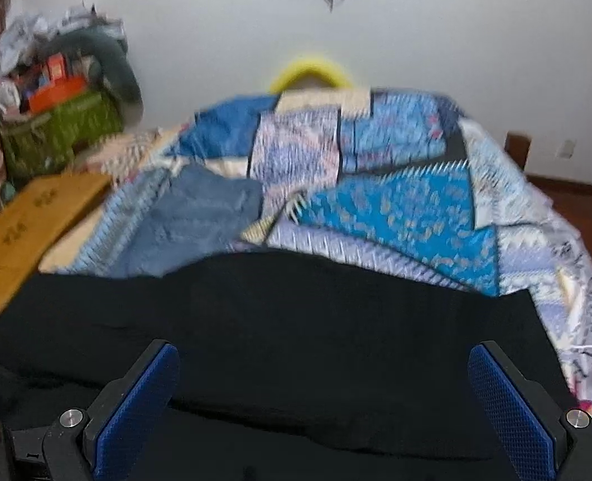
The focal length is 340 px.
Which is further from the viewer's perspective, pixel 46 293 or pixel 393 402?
pixel 46 293

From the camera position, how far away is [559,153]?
131.9 centimetres

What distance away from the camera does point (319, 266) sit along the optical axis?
317 millimetres

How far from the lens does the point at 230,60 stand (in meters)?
1.368

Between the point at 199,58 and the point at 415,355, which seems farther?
the point at 199,58

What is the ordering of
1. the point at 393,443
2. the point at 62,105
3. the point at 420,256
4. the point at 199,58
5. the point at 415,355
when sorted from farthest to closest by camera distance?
the point at 199,58
the point at 62,105
the point at 420,256
the point at 415,355
the point at 393,443

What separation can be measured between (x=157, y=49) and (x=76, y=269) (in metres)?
1.343

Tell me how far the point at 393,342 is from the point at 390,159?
1.329ft

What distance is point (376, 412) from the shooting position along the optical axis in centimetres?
20.5

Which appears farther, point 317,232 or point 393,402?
point 317,232

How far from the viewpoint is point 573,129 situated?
1.218 metres

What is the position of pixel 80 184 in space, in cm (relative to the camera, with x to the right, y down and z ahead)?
(-54.4, -14.3, 73.7)

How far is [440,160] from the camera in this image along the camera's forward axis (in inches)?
20.85

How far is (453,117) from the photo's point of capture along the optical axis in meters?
0.565

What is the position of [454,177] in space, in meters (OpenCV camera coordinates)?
(0.249, -0.101, 0.499)

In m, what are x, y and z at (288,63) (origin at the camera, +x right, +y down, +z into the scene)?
(-0.044, -0.760, 1.345)

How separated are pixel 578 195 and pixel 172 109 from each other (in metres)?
2.179

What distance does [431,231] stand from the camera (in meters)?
0.390

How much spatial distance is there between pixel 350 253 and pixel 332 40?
48.71 inches

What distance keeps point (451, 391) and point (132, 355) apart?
9.54 inches

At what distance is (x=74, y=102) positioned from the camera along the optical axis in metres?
1.220

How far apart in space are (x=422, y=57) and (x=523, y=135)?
0.668 metres

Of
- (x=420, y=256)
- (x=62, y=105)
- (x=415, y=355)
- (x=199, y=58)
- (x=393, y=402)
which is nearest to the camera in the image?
(x=393, y=402)
